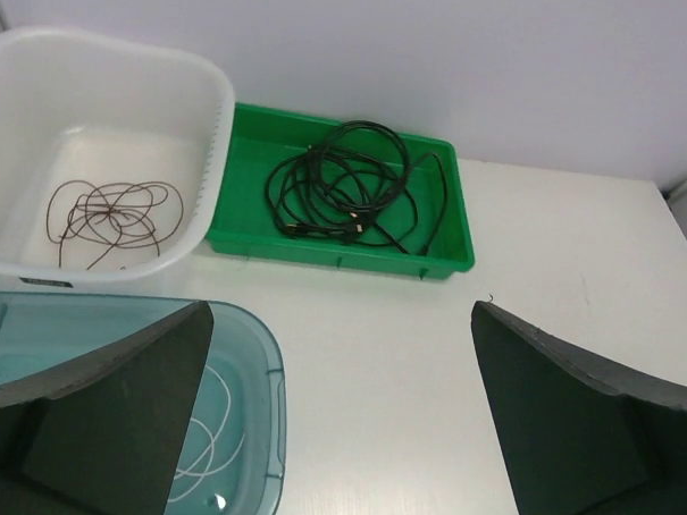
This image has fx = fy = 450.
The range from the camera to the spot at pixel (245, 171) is 69 centimeters.
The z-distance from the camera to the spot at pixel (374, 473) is 50 centimeters.
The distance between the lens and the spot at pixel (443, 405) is 57 centimeters.
